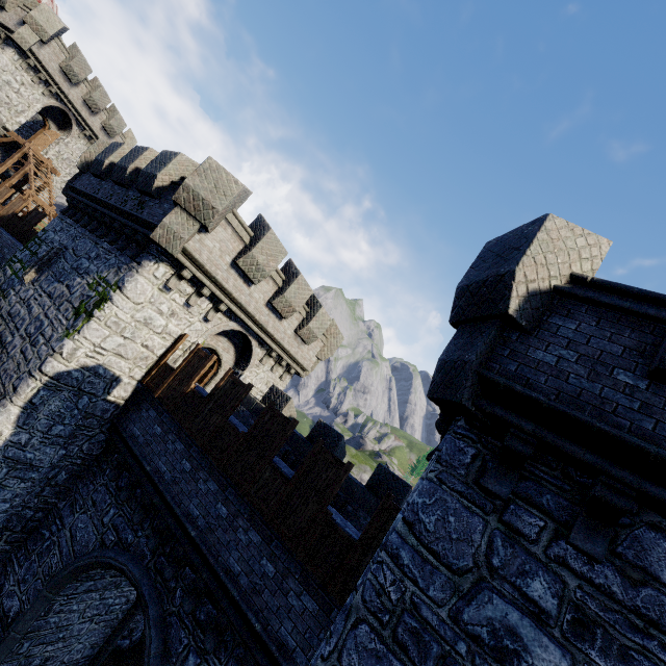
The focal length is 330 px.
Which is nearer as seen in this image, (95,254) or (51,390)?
(51,390)

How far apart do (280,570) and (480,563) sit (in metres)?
5.04

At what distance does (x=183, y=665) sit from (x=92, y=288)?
10635mm

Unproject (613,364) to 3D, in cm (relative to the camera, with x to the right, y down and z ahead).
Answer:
(354, 40, 420)

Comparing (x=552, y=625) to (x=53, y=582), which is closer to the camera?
(x=552, y=625)

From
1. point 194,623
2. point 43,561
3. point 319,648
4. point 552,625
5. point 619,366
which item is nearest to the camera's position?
point 552,625

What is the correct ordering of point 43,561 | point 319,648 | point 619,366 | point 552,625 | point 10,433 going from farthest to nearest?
point 43,561 → point 10,433 → point 319,648 → point 619,366 → point 552,625

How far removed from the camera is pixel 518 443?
13.9 ft

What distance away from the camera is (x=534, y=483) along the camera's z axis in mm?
4273

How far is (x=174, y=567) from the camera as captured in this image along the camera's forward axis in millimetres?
8562

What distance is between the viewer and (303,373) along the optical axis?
18.2 metres

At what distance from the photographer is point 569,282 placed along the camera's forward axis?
500 cm

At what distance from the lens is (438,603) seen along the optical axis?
13.2ft

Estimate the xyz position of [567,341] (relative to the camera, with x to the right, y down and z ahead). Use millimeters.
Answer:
(3190, 120, 4527)

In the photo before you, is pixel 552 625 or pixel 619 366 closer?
pixel 552 625

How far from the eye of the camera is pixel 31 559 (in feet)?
34.1

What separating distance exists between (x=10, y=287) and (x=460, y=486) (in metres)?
17.6

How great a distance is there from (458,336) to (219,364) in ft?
39.5

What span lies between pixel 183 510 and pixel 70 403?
5.05m

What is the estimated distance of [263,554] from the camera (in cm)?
763

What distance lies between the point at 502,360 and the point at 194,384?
9.17 meters

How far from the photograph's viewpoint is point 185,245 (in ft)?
34.6

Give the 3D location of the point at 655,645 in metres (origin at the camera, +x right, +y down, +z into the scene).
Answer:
(3.18, 3.09, 3.29)
